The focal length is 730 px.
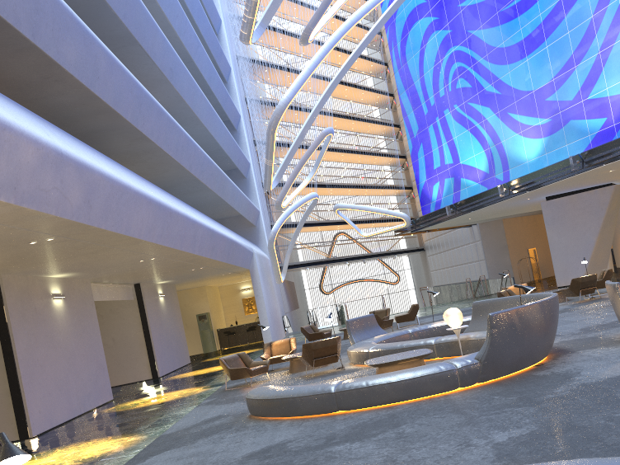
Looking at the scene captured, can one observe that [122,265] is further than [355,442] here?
Yes

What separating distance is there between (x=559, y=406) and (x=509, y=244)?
38960mm

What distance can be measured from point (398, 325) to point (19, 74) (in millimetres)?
16043

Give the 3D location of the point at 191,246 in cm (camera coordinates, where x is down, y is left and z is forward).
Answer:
(36, 303, 1897)

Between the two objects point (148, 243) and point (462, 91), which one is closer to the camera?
point (148, 243)

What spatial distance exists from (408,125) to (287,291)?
43.1 ft

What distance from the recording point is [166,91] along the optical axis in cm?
2435

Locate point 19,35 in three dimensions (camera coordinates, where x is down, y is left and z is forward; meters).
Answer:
(-3.13, 4.63, 12.17)

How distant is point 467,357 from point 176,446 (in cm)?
435

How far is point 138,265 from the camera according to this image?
19.7 meters

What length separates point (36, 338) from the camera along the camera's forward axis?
53.8ft

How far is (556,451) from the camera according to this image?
6.02 metres

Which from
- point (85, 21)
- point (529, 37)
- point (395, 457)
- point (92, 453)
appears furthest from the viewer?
point (529, 37)

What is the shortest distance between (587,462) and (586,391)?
4441 mm

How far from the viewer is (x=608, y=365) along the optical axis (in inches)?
380

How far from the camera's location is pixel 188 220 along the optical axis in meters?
17.9

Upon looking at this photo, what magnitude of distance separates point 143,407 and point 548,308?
9841mm

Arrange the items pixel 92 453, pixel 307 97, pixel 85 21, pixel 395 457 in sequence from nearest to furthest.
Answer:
1. pixel 395 457
2. pixel 92 453
3. pixel 85 21
4. pixel 307 97

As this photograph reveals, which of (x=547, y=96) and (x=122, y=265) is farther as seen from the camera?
(x=547, y=96)

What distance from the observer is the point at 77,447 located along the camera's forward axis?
12.4 meters

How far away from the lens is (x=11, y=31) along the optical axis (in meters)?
12.0

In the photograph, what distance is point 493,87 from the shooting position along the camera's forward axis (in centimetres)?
3208

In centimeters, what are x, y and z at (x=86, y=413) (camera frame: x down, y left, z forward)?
(448, 552, 1809)
